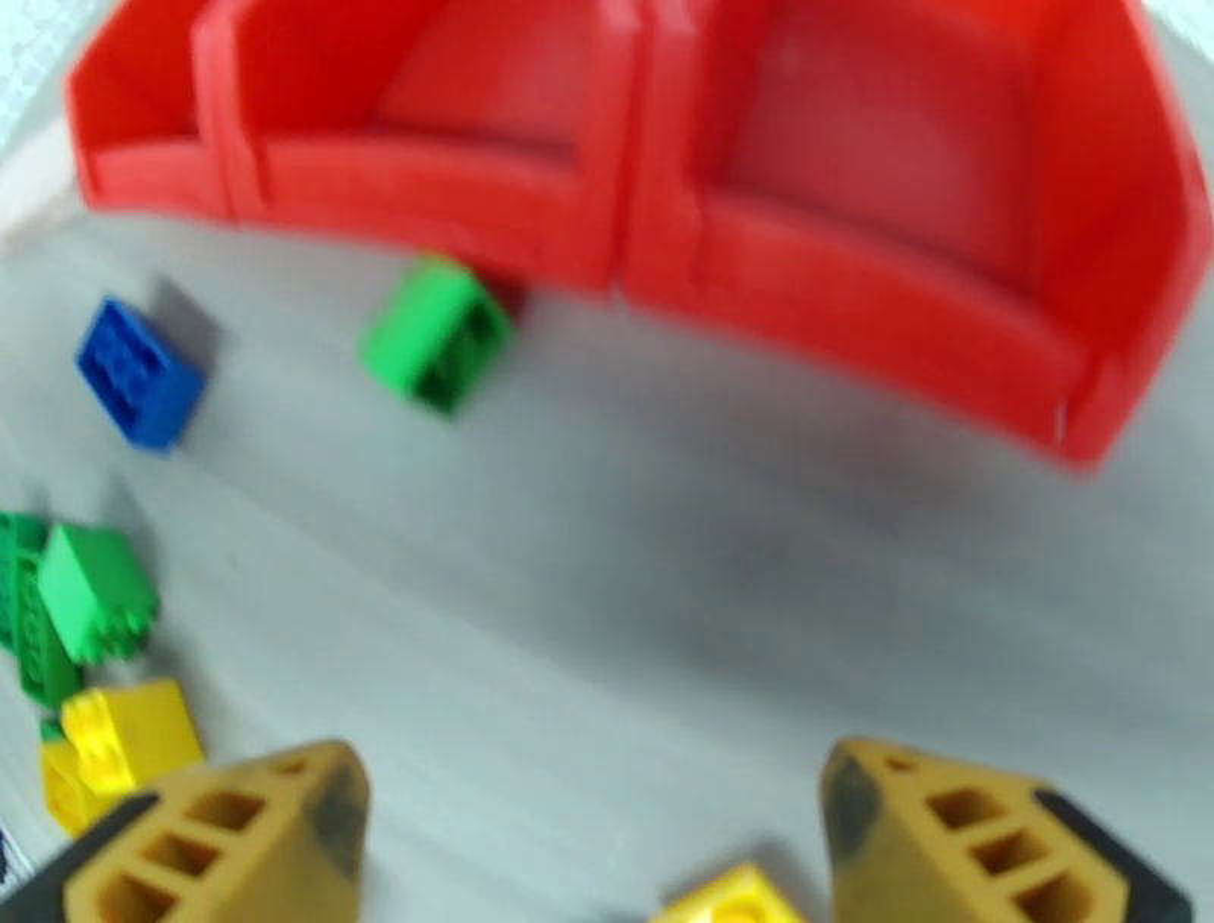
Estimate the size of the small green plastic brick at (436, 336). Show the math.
Real size ≈ 3.2 cm
Opposite edges: (397, 393), (478, 277)
Apparent size = √((478 − 397)² + (393 − 277)²) = 141 px
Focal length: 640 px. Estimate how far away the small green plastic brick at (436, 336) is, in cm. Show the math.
Distance from the camera = focal length × real size / apparent size = 640 × 3.2 / 141 = 14.5 cm
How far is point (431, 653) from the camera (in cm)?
16.0
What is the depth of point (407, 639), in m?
0.16
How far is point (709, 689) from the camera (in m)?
0.15
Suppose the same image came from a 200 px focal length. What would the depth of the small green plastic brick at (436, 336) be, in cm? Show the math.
Distance from the camera = focal length × real size / apparent size = 200 × 3.2 / 141 = 4.5 cm
